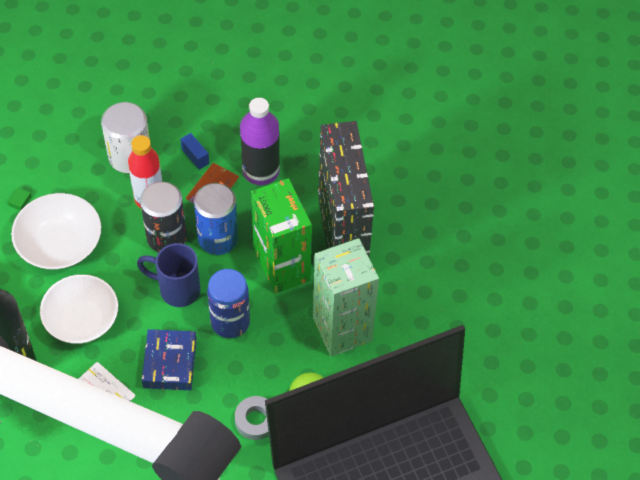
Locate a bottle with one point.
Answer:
(143, 166)

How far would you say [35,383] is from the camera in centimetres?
168.2

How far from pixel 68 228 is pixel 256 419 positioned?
0.465 m

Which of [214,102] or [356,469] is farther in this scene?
[214,102]

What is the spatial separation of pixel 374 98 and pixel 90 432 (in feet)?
3.380

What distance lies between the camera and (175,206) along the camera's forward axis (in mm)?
2209

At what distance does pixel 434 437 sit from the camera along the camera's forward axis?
2.131m

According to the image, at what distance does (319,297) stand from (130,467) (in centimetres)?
38.3

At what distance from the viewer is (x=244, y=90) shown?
2482 mm

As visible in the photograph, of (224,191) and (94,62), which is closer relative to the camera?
(224,191)

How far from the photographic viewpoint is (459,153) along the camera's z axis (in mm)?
2420

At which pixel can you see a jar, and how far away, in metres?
(229,303), 2.128 metres

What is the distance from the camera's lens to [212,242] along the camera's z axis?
226.8cm

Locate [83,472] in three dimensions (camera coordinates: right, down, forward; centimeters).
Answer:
(-35.5, 34.9, 210.6)

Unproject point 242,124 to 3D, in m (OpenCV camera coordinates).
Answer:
(-0.126, -0.187, 2.277)

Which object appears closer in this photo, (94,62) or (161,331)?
(161,331)

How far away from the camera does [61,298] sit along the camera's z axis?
2.243 meters

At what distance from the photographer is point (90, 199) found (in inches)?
92.82

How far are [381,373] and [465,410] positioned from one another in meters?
0.207
